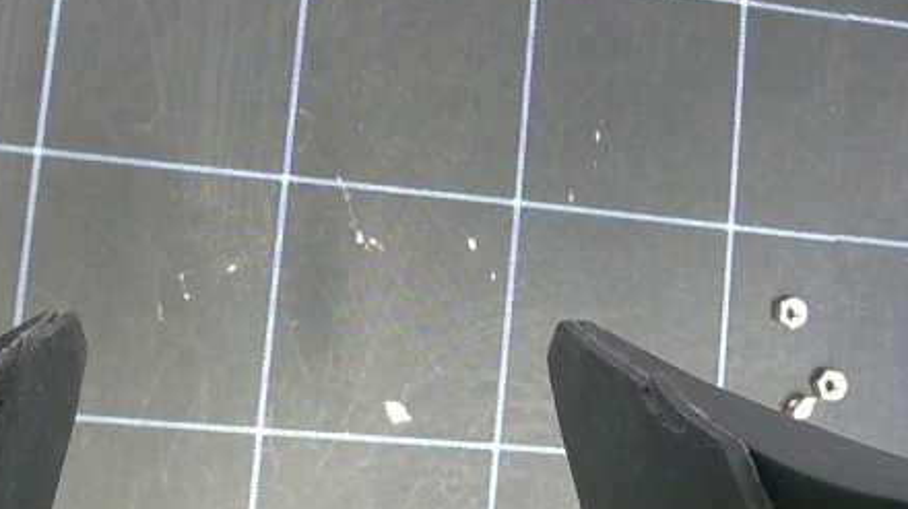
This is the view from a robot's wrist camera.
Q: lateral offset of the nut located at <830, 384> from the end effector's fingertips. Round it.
Should be 9 inches right.
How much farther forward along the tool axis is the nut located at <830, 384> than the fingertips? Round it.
Roughly 4 inches ahead of the tips.
